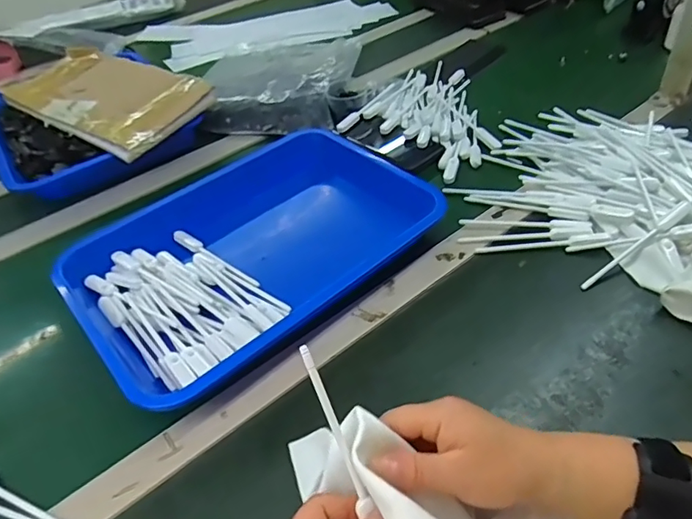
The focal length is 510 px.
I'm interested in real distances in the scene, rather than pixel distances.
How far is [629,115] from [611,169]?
0.811 feet

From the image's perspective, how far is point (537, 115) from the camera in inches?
27.22

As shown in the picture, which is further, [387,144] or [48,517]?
[387,144]

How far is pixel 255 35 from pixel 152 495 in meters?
0.99

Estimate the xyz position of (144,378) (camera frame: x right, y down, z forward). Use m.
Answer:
(-0.183, 0.110, 0.483)

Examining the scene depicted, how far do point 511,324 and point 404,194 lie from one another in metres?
0.20

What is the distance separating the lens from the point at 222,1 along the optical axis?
1247 mm

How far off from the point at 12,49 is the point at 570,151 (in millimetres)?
1080

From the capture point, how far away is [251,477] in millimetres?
403

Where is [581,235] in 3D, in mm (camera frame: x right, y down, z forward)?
(255, -26, 529)

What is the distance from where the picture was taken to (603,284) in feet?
1.61

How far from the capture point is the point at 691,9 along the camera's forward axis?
653 millimetres

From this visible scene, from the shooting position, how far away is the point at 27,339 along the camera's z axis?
0.62 meters

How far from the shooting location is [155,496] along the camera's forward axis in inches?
15.89

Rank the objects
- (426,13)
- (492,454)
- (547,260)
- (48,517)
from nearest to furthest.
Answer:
1. (492,454)
2. (48,517)
3. (547,260)
4. (426,13)

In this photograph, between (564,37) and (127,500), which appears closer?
(127,500)

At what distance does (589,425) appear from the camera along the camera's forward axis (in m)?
0.39

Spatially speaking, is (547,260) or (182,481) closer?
(182,481)

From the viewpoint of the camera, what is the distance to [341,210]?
0.62 metres

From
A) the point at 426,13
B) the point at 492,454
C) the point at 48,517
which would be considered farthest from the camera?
the point at 426,13

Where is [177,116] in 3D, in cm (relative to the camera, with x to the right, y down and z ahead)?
(-23.0, -19.6, 71.8)

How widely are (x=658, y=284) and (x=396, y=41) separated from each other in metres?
0.72

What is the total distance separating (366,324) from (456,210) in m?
0.20
